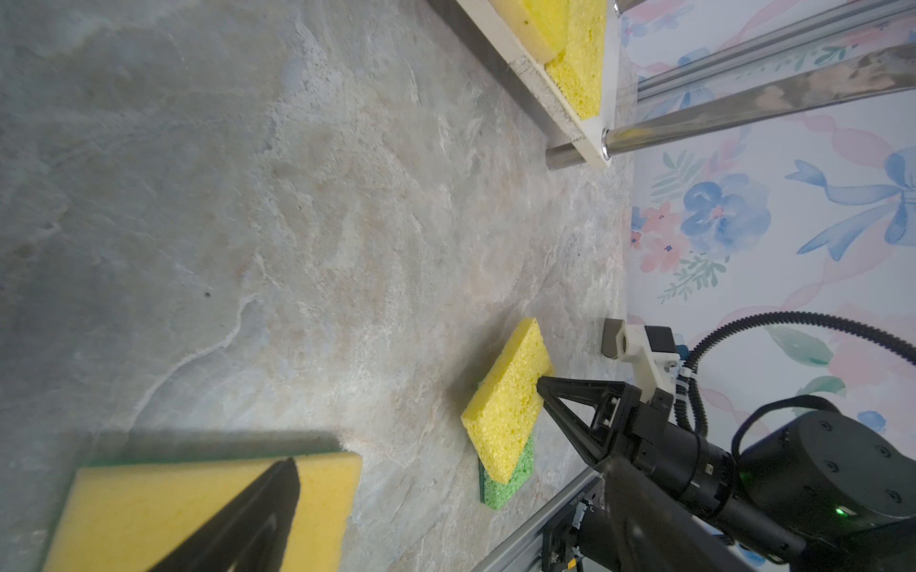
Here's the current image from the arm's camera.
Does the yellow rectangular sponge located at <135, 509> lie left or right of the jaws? Left, as far as I can tell.
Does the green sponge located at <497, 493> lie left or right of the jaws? Right, as far as I can tell.
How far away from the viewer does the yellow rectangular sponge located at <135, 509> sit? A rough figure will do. Looks like 118 mm.
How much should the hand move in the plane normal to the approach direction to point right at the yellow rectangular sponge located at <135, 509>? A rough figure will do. It's 116 mm to the left and 32 mm down.
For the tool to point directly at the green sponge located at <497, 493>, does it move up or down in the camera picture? Down, toward the green sponge located at <497, 493>.
